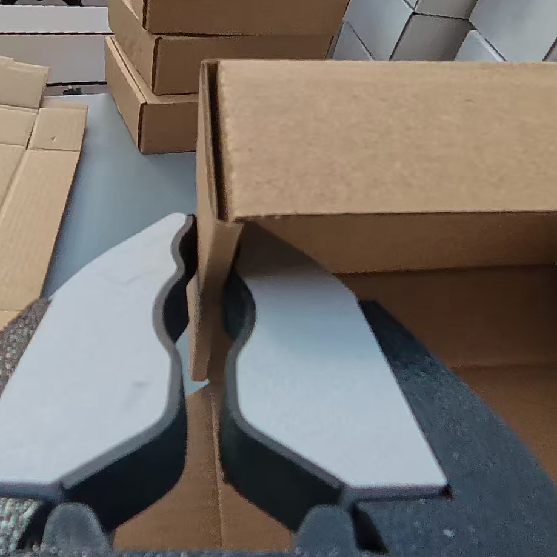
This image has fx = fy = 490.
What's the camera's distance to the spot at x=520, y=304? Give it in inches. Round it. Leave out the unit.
8

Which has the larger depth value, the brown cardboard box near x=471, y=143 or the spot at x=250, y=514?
spot at x=250, y=514

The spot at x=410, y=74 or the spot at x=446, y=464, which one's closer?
spot at x=446, y=464

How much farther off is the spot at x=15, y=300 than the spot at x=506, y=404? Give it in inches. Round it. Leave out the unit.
2

